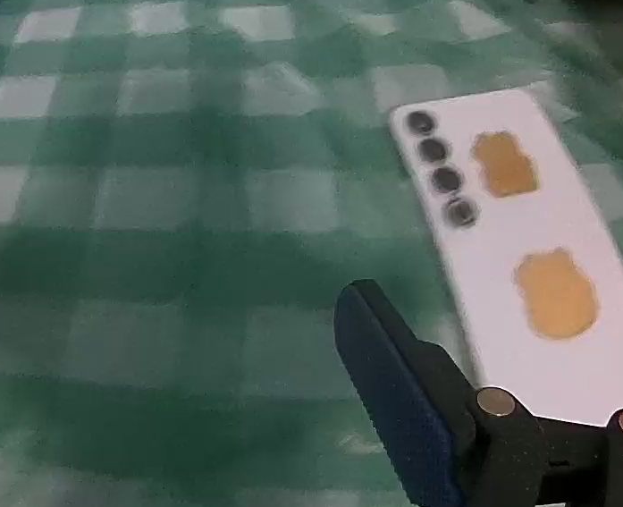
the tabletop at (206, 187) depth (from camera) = 21 centimetres.
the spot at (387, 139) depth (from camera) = 22 centimetres.
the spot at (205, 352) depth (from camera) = 18 centimetres.
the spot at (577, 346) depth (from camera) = 18 centimetres.
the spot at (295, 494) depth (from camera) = 16 centimetres.
